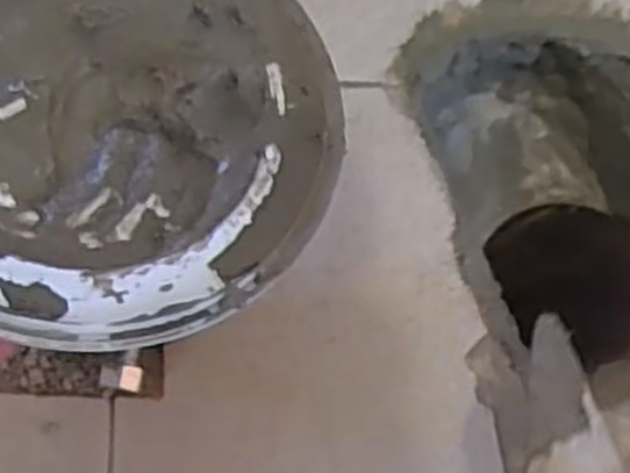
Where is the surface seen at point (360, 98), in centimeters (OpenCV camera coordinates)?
(2.3, -7.2, 48.9)

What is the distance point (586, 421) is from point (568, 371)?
0.023 metres

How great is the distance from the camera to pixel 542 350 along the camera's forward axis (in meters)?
0.419

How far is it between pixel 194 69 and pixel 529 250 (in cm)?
48.3

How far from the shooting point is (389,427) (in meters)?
0.465

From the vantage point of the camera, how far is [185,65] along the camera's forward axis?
0.967 ft

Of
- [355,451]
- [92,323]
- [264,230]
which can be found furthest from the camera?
[355,451]

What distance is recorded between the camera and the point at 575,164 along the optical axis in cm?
54.9

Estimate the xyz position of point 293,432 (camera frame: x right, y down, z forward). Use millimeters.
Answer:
(-11, 100, 467)

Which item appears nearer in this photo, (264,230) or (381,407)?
(264,230)

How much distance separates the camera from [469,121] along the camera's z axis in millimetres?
542

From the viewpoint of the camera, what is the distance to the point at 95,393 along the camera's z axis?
18.56 inches

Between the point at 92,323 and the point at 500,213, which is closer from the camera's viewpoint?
the point at 92,323

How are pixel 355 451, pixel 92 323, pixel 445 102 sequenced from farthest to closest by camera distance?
1. pixel 445 102
2. pixel 355 451
3. pixel 92 323

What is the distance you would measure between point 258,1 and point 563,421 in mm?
215

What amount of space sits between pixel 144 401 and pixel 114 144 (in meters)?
0.212

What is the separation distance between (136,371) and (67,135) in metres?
0.190

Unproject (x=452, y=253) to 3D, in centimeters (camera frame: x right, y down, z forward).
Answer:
(6.9, 0.9, 47.7)

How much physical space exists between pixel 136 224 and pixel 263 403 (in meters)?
0.199

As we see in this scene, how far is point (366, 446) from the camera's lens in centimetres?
46.4

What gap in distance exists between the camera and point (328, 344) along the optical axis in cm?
47.1

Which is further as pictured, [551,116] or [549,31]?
[551,116]

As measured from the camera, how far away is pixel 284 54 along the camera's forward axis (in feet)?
1.090
